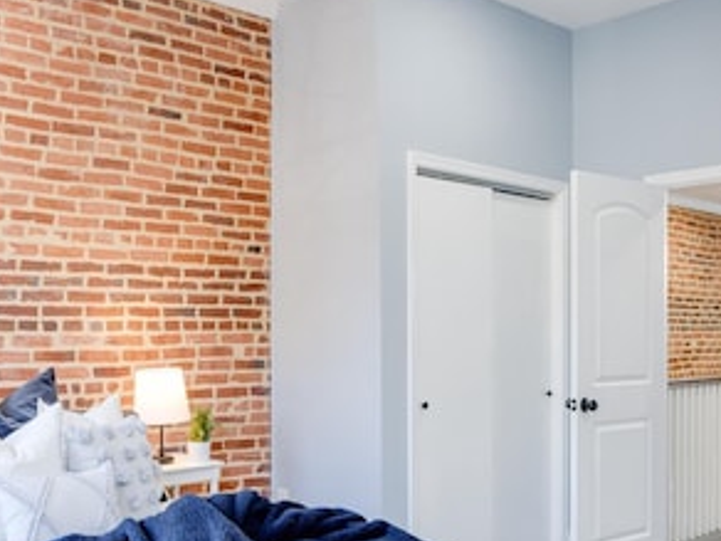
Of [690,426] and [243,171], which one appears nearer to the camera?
[243,171]

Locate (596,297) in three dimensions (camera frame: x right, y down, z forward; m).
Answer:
(1.19, 0.15, 4.62)

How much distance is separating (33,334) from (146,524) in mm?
1593

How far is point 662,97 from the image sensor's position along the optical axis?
196 inches

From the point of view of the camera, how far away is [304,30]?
4.54m

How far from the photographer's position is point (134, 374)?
12.9 feet

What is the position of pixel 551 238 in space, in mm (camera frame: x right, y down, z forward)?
(1089, -174, 5200)

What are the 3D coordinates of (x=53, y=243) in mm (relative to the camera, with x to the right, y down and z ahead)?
(-1407, -127, 3687)

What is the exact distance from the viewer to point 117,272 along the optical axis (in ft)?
12.9

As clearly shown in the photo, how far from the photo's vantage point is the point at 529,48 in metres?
5.05

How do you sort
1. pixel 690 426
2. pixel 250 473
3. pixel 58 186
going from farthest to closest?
1. pixel 690 426
2. pixel 250 473
3. pixel 58 186

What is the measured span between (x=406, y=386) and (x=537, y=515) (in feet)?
4.99

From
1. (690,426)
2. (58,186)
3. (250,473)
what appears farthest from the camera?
(690,426)

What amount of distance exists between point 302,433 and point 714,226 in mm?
4127

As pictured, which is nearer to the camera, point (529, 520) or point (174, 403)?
point (174, 403)

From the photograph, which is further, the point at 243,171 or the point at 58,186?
the point at 243,171

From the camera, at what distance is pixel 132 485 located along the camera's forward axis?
2.86 meters

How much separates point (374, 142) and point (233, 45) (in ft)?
3.37

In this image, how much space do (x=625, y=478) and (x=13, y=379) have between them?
128 inches

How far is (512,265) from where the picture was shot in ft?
16.3

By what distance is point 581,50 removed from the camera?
5.34 metres

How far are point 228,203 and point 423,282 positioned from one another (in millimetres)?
1103

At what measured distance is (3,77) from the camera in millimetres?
3571
